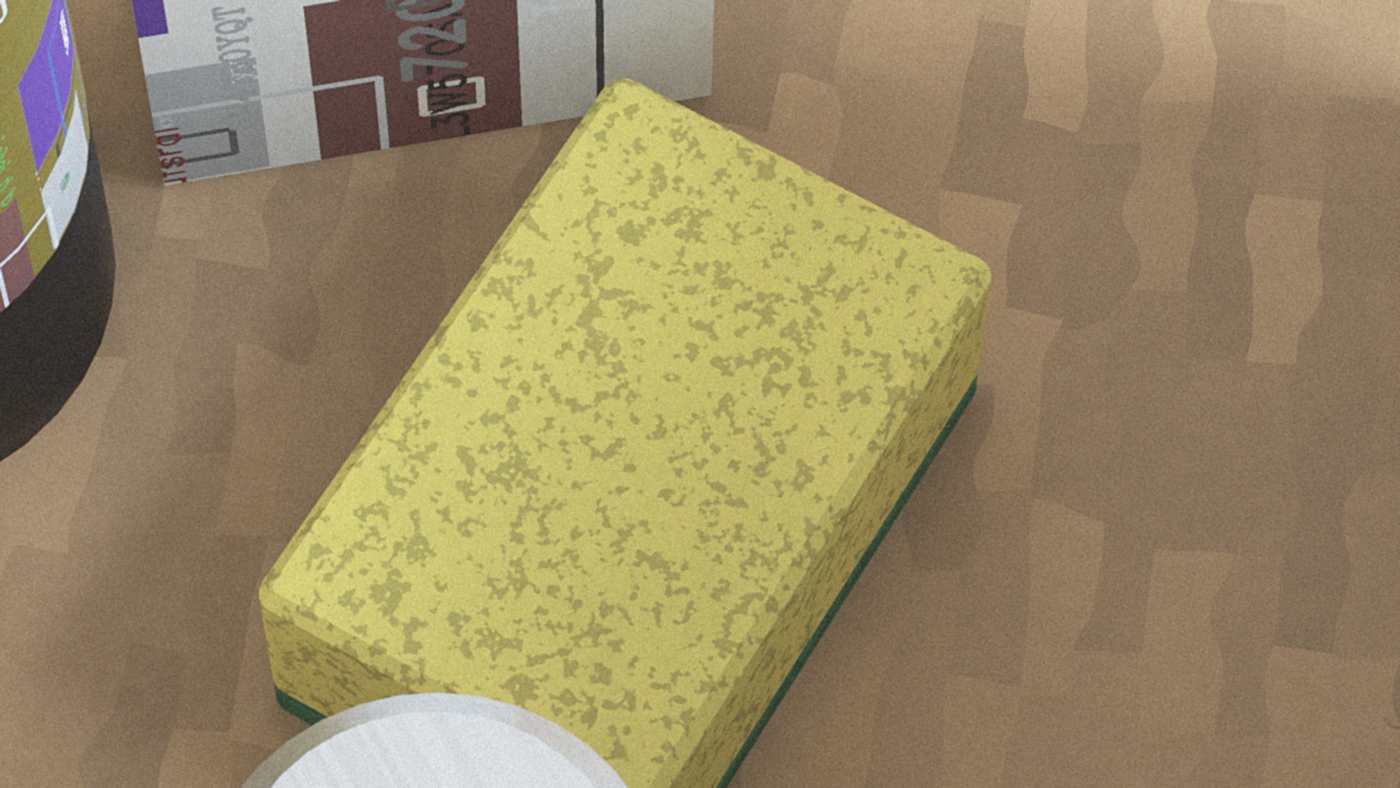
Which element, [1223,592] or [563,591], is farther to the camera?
[1223,592]

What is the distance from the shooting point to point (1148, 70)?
748 mm

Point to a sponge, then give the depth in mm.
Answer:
[638,451], 675 mm

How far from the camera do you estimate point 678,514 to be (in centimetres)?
67.1

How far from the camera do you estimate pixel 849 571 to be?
698 mm

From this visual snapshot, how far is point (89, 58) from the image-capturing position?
747 mm

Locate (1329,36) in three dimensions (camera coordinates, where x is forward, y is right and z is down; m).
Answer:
(0.751, 0.097, -0.055)

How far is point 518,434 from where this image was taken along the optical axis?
0.676m

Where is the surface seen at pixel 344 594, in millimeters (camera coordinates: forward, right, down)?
(665, -48, 27)

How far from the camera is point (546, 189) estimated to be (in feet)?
2.277

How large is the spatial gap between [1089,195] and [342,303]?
11.4cm

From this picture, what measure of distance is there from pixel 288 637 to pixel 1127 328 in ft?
0.458

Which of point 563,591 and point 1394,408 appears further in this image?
point 1394,408

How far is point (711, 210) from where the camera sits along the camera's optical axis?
69.3cm

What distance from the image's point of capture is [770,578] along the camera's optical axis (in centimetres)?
66.7

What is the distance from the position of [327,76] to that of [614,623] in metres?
0.104

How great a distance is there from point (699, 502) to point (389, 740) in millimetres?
128
